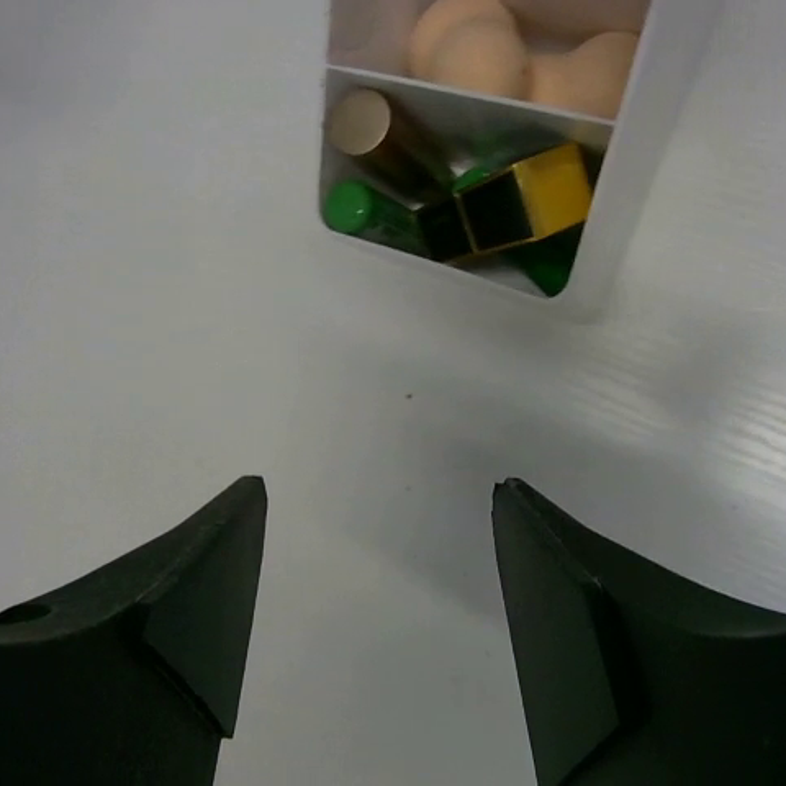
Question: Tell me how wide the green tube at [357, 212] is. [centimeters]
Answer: approximately 1.6 cm

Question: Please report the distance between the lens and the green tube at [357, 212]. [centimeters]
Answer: approximately 21.5 cm

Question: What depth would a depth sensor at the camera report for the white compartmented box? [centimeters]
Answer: approximately 20.9 cm

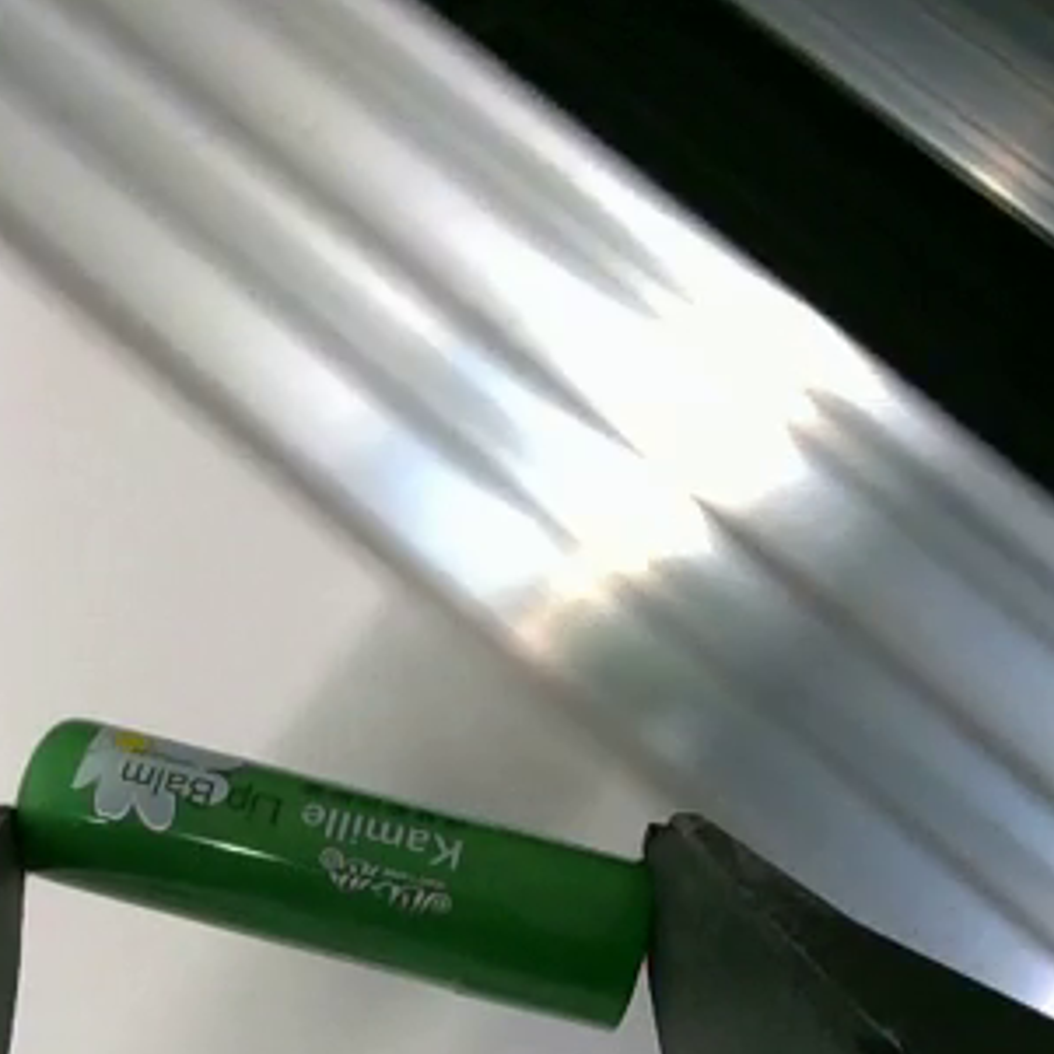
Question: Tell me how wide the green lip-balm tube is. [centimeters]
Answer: approximately 1.7 cm

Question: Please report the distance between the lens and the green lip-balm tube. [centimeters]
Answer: approximately 13.8 cm

